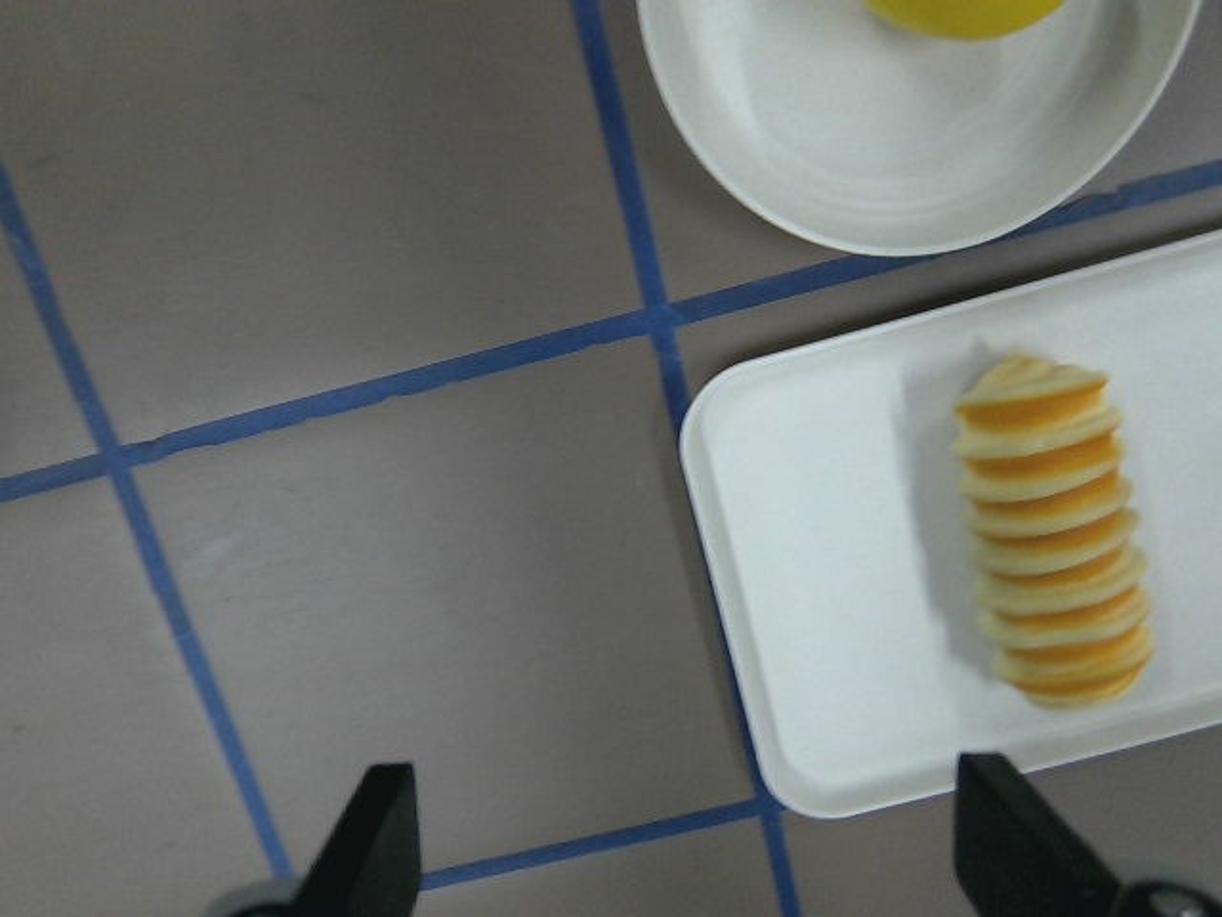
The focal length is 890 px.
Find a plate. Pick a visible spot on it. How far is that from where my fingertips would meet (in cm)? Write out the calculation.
Where the fingertips would meet: at (680, 778), depth ≈ 16.0 cm
Plate: at (875, 138), depth ≈ 34.3 cm
Ahead = object depth - fingertip depth = 34.3 - 16.0 = 18.3 cm
Right of the fingertips ≈ 8.9 cm
Down from the fingertips ≈ -18.1 cm
Distance = sqrt(ahead^2 + right^2 + down^2) = sqrt(18.3^2 + 8.9^2 + (-18.1)^2) = 27.2 cm
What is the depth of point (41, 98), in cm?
33.9
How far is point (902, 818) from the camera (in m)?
0.434
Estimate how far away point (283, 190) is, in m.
0.349
